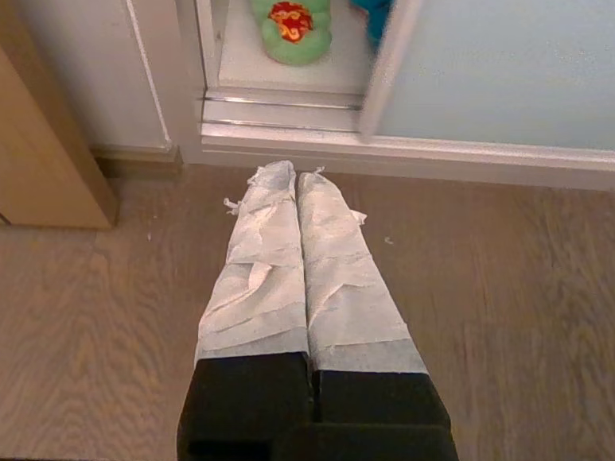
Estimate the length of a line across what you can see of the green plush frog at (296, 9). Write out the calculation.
True span ≈ 11.6 cm
Endpoints: (253, 12), (329, 7)
Span in the image = √((329 - 253)² + (12 - 7)²) = 76 px
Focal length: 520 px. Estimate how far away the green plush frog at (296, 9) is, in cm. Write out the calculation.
Depth = focal length × true span / span in the image = 520 × 11.6 / 76 = 79.4 cm
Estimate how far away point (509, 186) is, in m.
0.79
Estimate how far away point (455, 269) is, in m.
0.74
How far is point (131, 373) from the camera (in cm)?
68.1
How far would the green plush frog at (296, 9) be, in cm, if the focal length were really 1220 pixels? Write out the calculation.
Depth = focal length × true span / span in the image = 1220 × 11.6 / 76 = 186.2 cm
